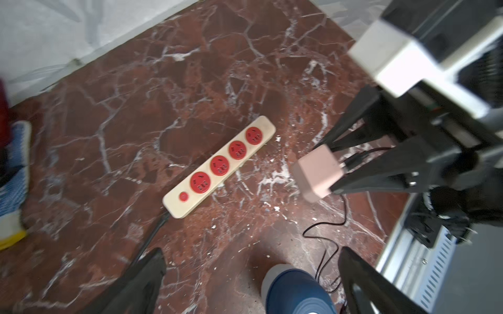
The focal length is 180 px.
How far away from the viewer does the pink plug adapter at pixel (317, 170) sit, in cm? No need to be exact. I'd say 18 centimeters.
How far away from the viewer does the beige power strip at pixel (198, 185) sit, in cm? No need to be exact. I'd say 31 centimeters.
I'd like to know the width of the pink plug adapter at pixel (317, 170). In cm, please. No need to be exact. Maybe 5 centimeters.
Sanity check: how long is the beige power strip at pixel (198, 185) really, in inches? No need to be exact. That's around 10 inches.
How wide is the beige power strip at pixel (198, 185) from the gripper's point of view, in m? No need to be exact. Just about 0.05 meters.
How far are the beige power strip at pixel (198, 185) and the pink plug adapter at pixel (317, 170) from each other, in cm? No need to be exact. The distance is about 21 centimeters.
